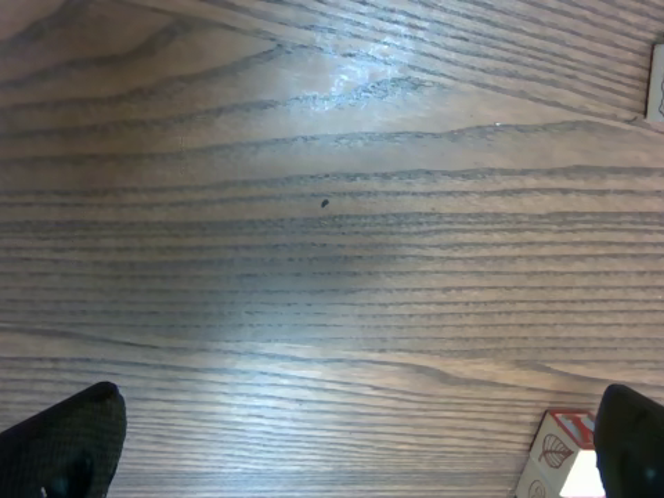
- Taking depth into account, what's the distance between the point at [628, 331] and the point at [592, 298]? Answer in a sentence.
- A string stretched from the point at [628, 331] to the point at [592, 298] would measure 3.5 cm.
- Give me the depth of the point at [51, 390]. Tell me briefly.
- The depth of the point at [51, 390] is 18.8 cm.
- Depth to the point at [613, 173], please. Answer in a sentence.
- By my estimate, the point at [613, 173] is 19.5 cm from the camera.
